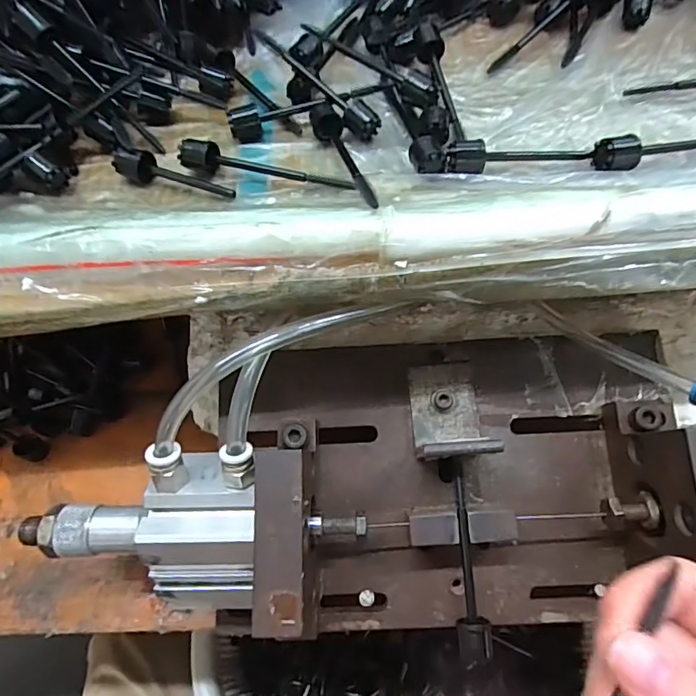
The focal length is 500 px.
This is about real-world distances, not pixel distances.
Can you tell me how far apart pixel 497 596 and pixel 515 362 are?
12.2 cm

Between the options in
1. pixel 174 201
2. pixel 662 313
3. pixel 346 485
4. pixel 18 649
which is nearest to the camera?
pixel 174 201

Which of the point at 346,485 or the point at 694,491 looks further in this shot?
the point at 346,485

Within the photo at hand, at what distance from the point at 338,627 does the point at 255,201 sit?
21.4 centimetres

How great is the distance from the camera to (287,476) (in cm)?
20.4

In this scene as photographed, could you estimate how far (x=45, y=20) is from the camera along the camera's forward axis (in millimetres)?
242

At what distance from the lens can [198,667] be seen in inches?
16.37

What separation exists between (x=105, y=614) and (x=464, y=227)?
279 millimetres

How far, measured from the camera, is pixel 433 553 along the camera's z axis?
0.853 ft

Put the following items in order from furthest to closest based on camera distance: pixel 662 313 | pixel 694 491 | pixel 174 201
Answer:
pixel 662 313 → pixel 174 201 → pixel 694 491

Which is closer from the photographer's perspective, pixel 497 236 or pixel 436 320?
pixel 497 236

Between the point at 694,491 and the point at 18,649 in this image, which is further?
the point at 18,649

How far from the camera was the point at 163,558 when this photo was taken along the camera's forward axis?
0.21 metres

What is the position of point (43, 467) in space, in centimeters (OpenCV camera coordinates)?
(-19.6, 7.7, 32.4)

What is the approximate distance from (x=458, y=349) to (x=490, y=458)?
0.203ft

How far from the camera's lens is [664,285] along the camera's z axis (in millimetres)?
213

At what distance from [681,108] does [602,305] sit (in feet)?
0.35

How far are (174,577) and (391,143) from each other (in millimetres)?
232

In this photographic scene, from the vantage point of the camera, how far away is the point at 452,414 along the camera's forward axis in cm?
27.0

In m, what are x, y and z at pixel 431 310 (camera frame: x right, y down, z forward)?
(0.051, -0.023, 0.305)

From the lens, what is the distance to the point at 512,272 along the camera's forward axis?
0.690 ft

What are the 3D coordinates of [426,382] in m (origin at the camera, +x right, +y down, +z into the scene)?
(0.043, 0.019, 0.275)

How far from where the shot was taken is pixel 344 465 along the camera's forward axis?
273 millimetres
